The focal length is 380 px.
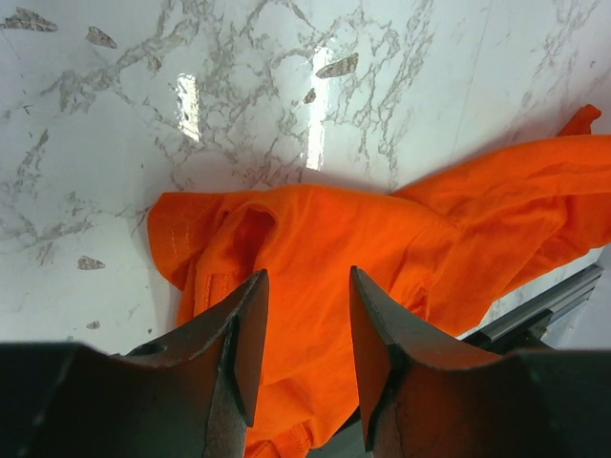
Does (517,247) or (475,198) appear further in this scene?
(517,247)

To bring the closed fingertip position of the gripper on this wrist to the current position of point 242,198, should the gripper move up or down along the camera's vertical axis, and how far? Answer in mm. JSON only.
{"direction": "up", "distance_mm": 32}

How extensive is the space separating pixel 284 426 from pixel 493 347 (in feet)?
1.237

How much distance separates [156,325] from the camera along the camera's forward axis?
0.194 meters

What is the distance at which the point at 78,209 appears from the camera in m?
0.148

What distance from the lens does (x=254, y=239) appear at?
0.558 ft

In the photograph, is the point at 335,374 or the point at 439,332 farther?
the point at 335,374

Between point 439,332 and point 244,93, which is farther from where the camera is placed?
point 244,93

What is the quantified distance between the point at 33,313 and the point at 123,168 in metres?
0.073

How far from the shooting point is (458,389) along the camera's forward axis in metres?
0.045

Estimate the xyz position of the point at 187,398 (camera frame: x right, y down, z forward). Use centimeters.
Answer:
(-1.8, 2.4, 5.4)

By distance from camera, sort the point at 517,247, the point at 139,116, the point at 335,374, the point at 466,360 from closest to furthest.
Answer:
the point at 466,360
the point at 139,116
the point at 335,374
the point at 517,247

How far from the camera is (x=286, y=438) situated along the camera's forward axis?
29.2 cm

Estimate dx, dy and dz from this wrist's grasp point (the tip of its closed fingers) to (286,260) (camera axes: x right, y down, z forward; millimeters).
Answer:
(-10, -4, 34)

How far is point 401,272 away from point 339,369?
0.300 feet

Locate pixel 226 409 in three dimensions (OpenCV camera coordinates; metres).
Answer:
(-0.017, 0.037, 0.077)

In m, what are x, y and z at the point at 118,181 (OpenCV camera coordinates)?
(-0.079, -0.020, 0.153)

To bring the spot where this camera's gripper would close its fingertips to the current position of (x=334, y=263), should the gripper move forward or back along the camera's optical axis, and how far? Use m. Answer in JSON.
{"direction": "forward", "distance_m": 0.059}

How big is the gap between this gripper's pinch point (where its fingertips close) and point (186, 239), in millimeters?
55

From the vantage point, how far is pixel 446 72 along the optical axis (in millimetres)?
232

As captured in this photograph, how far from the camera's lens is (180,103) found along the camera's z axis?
153 mm

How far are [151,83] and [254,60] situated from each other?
45mm

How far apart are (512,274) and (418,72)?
0.238 meters

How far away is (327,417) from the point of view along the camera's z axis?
0.302 meters

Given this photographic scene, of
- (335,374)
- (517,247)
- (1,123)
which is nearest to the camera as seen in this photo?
(1,123)

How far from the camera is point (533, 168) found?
30.3 centimetres

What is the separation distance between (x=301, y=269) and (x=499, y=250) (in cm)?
24.5
